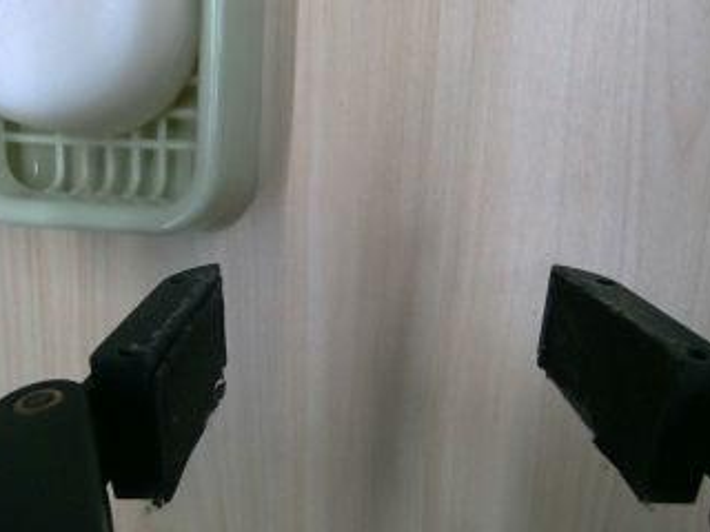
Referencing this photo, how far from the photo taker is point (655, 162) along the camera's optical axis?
0.154 meters

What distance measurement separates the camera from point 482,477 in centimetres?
17.4

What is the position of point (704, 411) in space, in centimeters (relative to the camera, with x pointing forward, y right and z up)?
(6.8, 4.9, -2.0)

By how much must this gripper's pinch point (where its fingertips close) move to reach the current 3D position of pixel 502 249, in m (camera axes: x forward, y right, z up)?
(0.048, 0.043, 0.013)

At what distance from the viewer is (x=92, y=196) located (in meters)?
0.144

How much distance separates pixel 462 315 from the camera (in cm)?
16.6

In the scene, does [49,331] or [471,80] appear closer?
[471,80]

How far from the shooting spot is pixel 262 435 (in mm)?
179

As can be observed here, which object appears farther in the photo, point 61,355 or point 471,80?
point 61,355

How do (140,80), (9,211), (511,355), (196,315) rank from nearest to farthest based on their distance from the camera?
1. (196,315)
2. (140,80)
3. (9,211)
4. (511,355)

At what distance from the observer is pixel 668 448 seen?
0.070m

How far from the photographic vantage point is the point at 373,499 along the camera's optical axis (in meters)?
0.179

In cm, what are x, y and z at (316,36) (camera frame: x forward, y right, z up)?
(15.7, -1.3, 7.5)

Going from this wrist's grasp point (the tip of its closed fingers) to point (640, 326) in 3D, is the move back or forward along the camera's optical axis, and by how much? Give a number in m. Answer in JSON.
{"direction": "back", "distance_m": 0.040}

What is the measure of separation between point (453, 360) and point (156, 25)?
134 millimetres

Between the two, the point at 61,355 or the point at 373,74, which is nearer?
the point at 373,74

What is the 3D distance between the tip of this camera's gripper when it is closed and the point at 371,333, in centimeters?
5.8

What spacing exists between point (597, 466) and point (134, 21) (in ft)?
0.645

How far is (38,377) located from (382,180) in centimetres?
15.2

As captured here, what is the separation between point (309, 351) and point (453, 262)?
0.195 ft

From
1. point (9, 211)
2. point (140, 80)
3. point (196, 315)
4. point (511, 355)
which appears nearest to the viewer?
point (196, 315)

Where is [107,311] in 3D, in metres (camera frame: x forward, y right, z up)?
(0.176, -0.092, -0.017)

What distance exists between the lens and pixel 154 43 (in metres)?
0.116

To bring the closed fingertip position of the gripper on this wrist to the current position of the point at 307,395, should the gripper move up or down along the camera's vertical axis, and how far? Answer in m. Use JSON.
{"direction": "down", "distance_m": 0.040}

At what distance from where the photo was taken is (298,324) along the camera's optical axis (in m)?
0.171

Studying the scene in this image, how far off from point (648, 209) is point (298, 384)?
131 mm

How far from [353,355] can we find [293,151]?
2.91 inches
